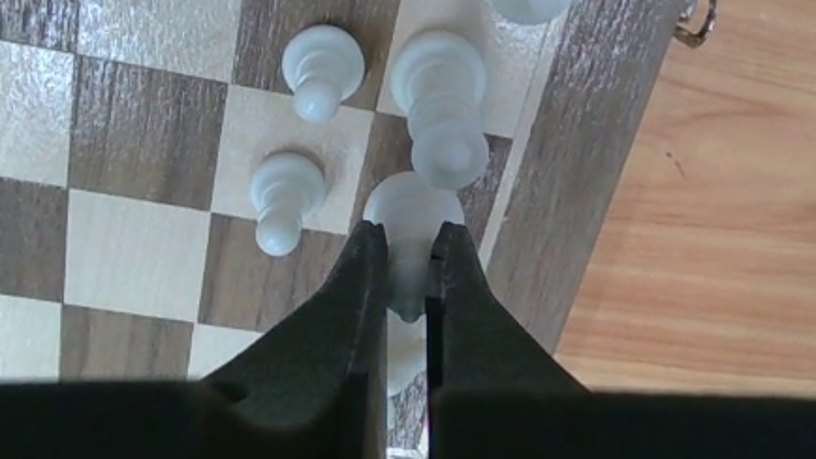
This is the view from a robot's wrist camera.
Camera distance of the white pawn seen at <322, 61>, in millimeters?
157 mm or so.
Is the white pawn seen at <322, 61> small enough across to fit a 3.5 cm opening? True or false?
true
